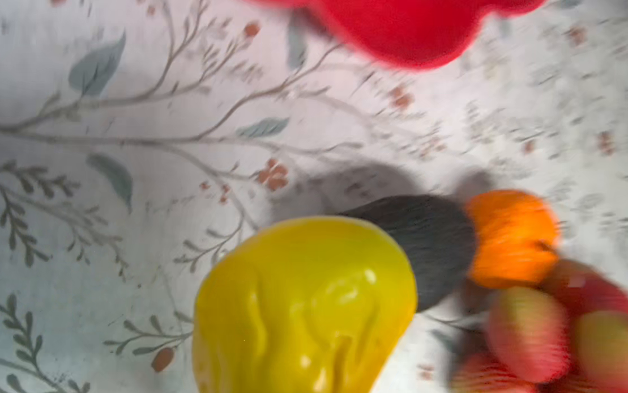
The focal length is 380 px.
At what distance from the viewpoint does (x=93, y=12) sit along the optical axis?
15.3 cm

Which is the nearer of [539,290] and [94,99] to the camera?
[94,99]

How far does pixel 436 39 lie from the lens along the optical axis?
0.176 meters

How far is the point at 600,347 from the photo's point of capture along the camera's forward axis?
173mm

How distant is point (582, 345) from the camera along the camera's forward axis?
18.0 centimetres

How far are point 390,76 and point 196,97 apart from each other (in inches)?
4.31

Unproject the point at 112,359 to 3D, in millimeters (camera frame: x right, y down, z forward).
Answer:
(-84, 63, 148)

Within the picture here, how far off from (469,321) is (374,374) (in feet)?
0.583

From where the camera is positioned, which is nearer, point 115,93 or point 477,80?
point 115,93

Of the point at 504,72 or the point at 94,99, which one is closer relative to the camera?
the point at 94,99

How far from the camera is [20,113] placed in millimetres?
139

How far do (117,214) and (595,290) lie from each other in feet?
0.738

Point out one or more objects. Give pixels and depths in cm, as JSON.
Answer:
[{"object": "yellow squash", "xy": [304, 321], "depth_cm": 7.0}]

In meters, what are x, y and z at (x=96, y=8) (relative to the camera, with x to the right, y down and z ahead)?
(-0.093, -0.075, 0.154)

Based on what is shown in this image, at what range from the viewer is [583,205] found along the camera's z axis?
0.939ft

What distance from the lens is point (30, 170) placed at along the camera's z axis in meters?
0.139

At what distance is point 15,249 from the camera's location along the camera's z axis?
135 millimetres

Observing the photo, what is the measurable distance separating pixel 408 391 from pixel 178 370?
0.409 feet
